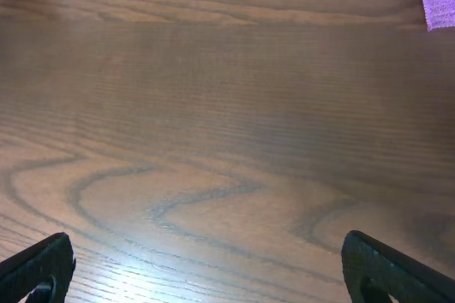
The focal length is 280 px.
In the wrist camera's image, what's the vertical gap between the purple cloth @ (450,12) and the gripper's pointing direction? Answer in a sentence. The TCP, moving up or down in the tool frame to center on the purple cloth, needs to go 8.2 cm up.
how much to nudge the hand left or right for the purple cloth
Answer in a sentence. Measured sideways from the fingers, the position of the purple cloth is 22.8 cm right.
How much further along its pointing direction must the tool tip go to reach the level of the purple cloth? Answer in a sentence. Counting only the direction the gripper points, the purple cloth is ahead of the jaw tips by 21.7 cm.
